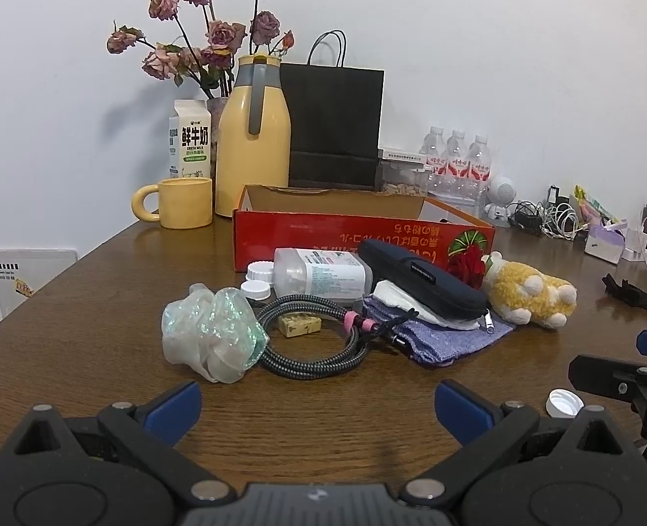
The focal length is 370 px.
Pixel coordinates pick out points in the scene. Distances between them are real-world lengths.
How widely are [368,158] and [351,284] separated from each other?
0.511m

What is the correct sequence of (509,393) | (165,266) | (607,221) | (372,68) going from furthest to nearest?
(607,221), (372,68), (165,266), (509,393)

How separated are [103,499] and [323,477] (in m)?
0.139

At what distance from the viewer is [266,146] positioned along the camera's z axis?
2.044ft

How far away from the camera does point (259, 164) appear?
2.067 ft

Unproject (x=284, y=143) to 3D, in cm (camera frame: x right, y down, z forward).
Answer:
(-7.1, -22.0, 65.0)

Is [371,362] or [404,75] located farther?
[404,75]

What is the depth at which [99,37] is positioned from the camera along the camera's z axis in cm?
71.9

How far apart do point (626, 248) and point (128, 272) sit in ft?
3.711

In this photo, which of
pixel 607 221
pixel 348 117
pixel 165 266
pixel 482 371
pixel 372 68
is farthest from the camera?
pixel 607 221

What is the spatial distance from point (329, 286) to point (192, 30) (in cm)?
80.9

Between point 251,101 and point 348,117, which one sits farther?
point 348,117

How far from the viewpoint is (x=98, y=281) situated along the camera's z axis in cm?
35.5

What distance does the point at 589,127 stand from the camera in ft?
2.850

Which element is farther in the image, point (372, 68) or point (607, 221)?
point (607, 221)

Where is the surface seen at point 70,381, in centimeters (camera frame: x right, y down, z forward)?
(-17.5, 7.8, 20.0)

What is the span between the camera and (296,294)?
308mm

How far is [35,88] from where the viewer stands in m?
0.735

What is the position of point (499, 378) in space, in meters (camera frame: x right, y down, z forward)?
(0.135, 0.086, 0.250)

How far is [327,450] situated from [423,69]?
35.65 inches

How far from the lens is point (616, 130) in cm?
87.0

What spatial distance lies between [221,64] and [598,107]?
3.582 feet

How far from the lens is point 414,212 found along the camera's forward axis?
0.652 metres
